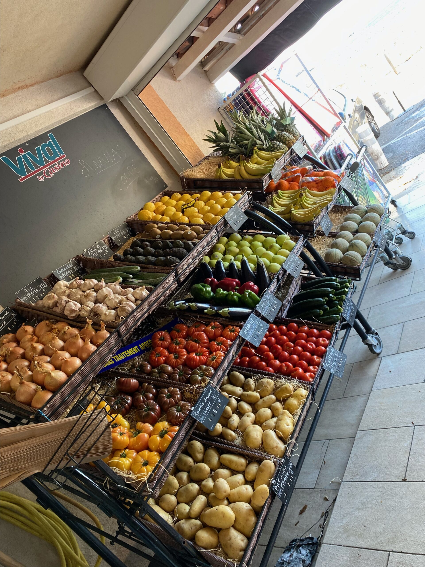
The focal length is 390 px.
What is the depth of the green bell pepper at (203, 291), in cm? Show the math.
Edge pixels: (190, 292), (213, 293)
Real size ~ 18.0 cm
Size in pixels = sqrt((213 - 190)**2 + (293 - 292)**2) = 23 px
Depth = focal length * real size / size in pixels = 390 * 18.0 / 23 = 305.2 cm
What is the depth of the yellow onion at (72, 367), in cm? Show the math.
Edge pixels: (77, 357), (63, 372)
Real size ~ 10.8 cm
Size in pixels = sqrt((77 - 63)**2 + (372 - 357)**2) = 21 px
Depth = focal length * real size / size in pixels = 390 * 10.8 / 21 = 200.6 cm
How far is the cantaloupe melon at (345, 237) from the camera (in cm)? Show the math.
Edge pixels: (337, 234), (353, 239)
Real size ~ 17.1 cm
Size in pixels = sqrt((353 - 337)**2 + (239 - 234)**2) = 17 px
Depth = focal length * real size / size in pixels = 390 * 17.1 / 17 = 392.3 cm
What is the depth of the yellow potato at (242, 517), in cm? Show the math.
Edge pixels: (246, 502), (246, 537)
Real size ~ 18.6 cm
Size in pixels = 537 - 502 = 35 px
Depth = focal length * real size / size in pixels = 390 * 18.6 / 35 = 207.3 cm
